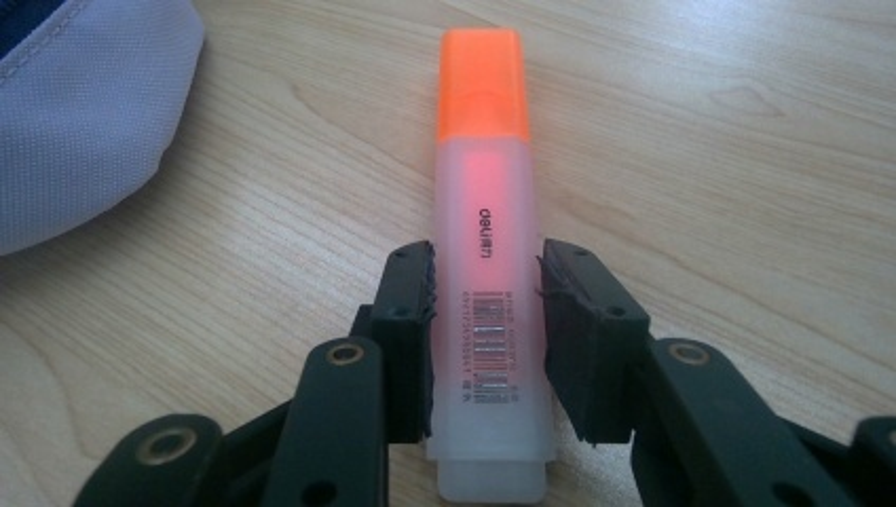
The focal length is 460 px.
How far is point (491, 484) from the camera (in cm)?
8.7
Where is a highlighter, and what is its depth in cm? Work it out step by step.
Pixel: (489, 446)
Endpoints: (436, 266), (537, 266)
Size in pixels = 537 - 436 = 101 px
Physical size: about 1.9 cm
Distance from the camera = focal length * physical size / size in pixels = 460 * 1.9 / 101 = 8.7 cm
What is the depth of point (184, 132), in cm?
14.0
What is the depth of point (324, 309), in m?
0.114
